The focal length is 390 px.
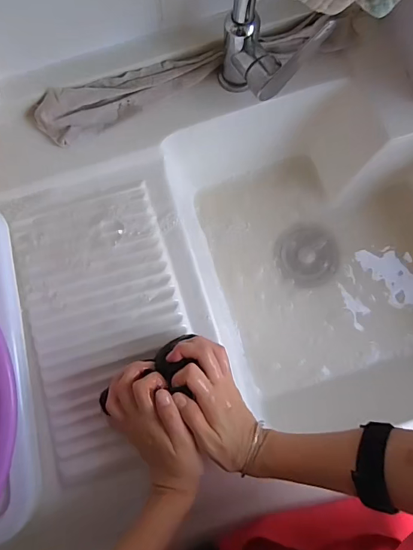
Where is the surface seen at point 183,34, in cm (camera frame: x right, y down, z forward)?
(-3.3, -34.2, 51.7)

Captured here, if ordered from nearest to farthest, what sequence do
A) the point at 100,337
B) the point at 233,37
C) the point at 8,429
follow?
the point at 8,429
the point at 233,37
the point at 100,337

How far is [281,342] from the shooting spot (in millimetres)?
658

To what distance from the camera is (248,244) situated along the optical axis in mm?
665

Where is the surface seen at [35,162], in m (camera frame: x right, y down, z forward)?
(-0.230, -0.152, 0.497)

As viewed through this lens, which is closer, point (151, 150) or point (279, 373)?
point (151, 150)

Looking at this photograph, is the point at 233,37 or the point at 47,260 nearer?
the point at 233,37

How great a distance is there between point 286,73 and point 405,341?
0.47 meters

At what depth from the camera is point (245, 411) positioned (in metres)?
0.42

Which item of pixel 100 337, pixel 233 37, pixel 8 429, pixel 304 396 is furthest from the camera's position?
pixel 304 396

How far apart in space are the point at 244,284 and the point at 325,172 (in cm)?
23.1

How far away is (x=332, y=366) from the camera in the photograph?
2.164 feet

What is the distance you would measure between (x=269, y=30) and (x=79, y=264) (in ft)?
1.29

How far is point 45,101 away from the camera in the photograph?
1.542ft

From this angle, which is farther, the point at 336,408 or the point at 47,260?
the point at 336,408

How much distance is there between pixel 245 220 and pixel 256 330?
0.18 metres

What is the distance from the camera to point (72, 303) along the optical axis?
0.49 meters

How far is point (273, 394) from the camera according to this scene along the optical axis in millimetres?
639

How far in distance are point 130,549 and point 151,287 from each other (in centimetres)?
26.1

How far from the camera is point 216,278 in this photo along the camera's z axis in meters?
0.66

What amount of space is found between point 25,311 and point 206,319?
0.23 m

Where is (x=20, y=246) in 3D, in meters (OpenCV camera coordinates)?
(-0.245, -0.039, 0.496)

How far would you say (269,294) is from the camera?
66.7cm
